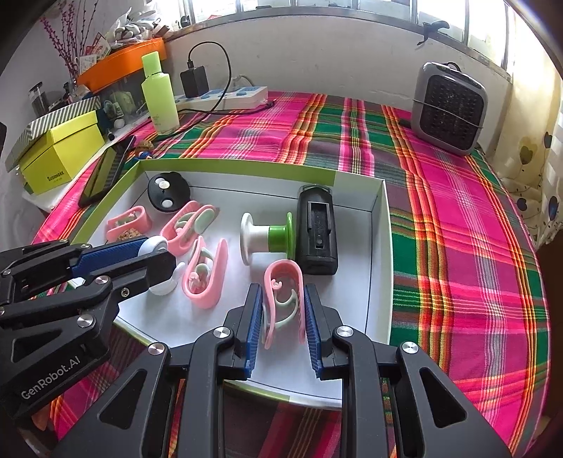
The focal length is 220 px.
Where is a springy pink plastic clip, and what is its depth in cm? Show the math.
Pixel: (202, 282)
Edges: (186, 268), (224, 275)
Size in pixels = √((224 − 186)² + (275 − 268)²) = 39 px
Real size ≈ 2.4 cm
Distance from the camera = focal length × real size / size in pixels = 220 × 2.4 / 39 = 13.5 cm
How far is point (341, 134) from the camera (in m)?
0.26
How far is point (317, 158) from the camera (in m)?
0.22
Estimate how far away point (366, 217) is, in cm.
16.5
